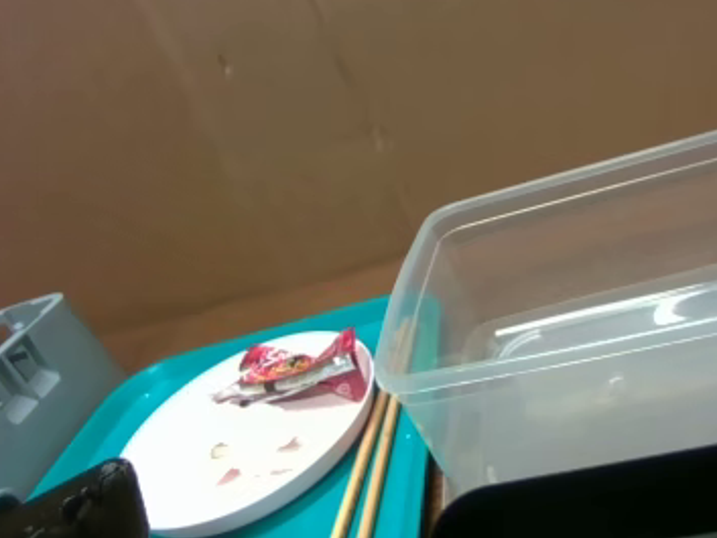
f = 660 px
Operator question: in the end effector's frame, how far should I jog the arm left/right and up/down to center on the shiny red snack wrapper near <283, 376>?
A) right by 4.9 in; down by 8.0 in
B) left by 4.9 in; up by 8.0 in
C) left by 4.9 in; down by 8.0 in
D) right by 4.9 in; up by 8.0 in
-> C)
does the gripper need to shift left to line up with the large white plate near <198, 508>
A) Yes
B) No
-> A)
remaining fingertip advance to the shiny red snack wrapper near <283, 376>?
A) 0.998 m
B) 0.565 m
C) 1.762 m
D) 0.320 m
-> D)
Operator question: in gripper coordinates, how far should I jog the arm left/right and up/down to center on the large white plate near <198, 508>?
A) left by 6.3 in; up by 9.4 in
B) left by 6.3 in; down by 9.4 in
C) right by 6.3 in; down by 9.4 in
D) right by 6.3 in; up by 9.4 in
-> B)
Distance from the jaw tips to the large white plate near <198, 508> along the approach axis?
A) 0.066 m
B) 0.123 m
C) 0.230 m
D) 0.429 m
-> C)
